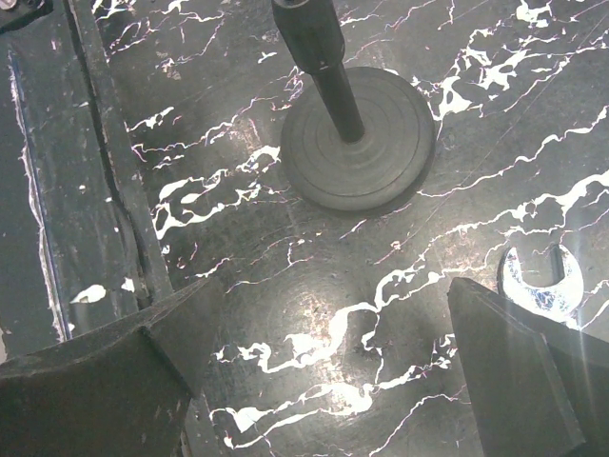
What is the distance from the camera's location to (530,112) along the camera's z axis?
0.27 m

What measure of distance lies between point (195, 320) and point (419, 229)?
0.18 metres

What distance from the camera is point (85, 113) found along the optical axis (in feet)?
1.23

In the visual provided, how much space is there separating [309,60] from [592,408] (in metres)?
0.16

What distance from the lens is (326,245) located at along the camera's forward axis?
0.29m

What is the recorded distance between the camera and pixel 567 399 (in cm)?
7.1

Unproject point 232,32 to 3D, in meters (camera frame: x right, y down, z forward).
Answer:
(-0.058, -0.161, 0.346)

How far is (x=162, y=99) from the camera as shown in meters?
0.35

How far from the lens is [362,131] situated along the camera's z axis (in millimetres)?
272

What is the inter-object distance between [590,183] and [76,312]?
38.0 cm

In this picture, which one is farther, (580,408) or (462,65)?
(462,65)

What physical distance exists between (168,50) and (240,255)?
7.56 inches

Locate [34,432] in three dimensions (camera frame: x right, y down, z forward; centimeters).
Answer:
(-4.2, 3.2, 6.8)

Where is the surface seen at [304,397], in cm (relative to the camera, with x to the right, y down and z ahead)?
(0.1, 11.1, 27.0)

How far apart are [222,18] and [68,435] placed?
34.9 cm

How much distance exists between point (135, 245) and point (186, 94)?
128 millimetres

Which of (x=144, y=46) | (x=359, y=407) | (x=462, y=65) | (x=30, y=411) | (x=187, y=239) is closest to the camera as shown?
(x=30, y=411)

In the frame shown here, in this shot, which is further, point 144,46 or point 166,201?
point 144,46

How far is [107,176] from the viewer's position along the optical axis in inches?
13.96

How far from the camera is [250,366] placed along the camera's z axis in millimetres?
285

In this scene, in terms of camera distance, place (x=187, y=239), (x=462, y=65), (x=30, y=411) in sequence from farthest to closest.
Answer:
(x=187, y=239)
(x=462, y=65)
(x=30, y=411)

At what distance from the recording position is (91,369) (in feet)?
0.27

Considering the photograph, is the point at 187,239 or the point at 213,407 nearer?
the point at 213,407
